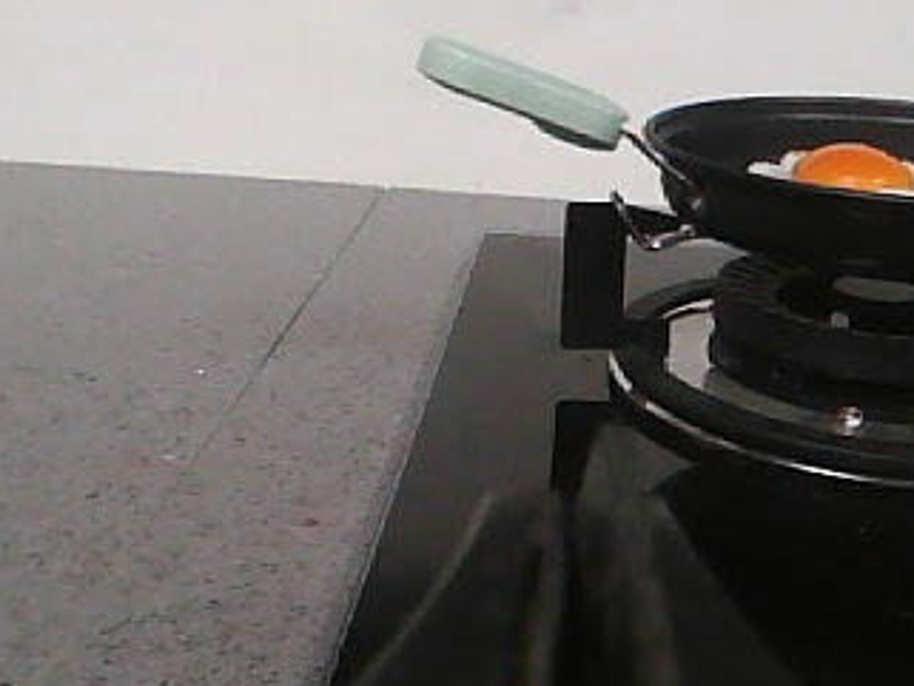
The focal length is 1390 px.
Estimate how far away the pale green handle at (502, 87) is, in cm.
39.8
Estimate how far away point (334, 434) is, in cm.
42.5
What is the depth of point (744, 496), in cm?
39.4
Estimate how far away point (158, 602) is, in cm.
32.7
